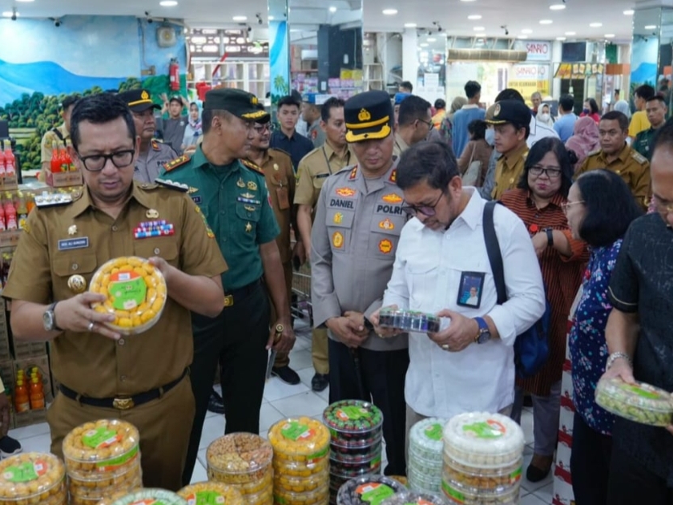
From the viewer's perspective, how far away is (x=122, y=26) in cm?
1190

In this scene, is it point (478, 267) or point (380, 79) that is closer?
point (478, 267)

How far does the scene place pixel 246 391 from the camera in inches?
109

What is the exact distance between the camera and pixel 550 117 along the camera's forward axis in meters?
11.4

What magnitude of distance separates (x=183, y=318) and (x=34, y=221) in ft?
1.64

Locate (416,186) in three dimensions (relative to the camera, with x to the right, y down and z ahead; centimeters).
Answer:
(25, -21, 202)

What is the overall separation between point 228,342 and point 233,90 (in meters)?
1.05

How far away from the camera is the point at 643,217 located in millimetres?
1717

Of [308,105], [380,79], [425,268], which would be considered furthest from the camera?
[380,79]

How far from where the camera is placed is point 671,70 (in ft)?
36.0

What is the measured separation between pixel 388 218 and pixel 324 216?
0.32m

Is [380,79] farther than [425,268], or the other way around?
[380,79]

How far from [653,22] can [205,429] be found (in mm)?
10801

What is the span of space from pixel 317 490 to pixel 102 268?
31.2 inches

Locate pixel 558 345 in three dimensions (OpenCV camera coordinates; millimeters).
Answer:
(1043, 438, 2966)

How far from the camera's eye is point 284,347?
2.93 m

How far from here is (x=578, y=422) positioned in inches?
88.4

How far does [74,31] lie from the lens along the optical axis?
11616mm

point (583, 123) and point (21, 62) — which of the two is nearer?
point (583, 123)

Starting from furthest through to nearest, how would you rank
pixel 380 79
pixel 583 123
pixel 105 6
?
pixel 380 79, pixel 105 6, pixel 583 123

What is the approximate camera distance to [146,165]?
168 inches

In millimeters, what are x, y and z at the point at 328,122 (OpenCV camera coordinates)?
(-58, -925, 4561)

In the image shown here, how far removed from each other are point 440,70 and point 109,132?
16209 millimetres
